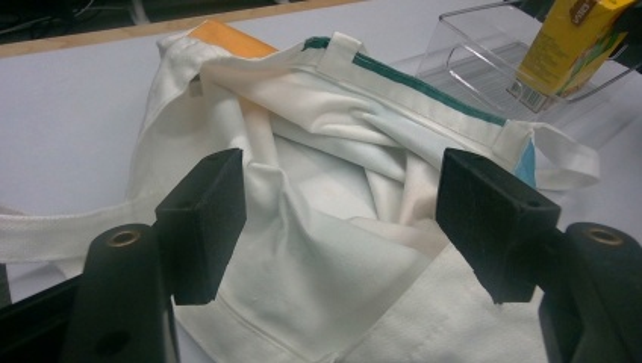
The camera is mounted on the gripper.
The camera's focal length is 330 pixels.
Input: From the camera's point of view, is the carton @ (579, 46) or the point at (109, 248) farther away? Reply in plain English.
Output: It's the carton @ (579, 46).
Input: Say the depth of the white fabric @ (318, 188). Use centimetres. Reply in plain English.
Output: 27.6cm.
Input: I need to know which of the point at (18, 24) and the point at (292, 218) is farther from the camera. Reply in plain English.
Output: My answer is the point at (18, 24).
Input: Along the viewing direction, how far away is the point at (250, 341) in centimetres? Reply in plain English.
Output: Approximately 18.2cm.
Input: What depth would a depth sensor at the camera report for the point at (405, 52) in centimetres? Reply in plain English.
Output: About 45.6cm.
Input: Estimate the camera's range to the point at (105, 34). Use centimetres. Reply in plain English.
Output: The point at (105, 34) sits about 39.5cm away.
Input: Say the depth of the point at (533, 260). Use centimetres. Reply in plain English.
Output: That's 7.6cm.
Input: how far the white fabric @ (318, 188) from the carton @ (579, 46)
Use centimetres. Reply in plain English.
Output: Around 24.2cm.
